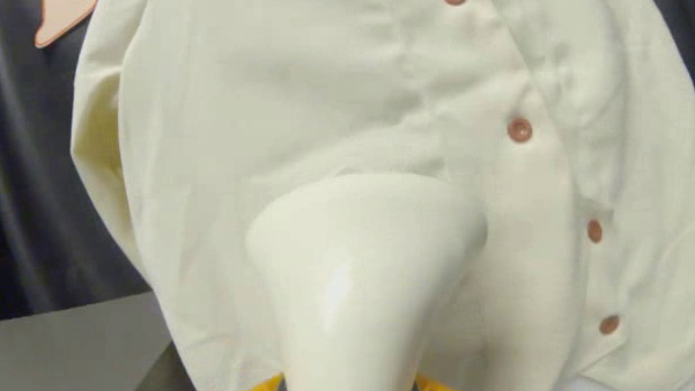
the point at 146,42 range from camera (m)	0.194
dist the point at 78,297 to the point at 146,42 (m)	0.597
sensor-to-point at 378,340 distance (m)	0.113
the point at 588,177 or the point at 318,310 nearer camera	point at 318,310
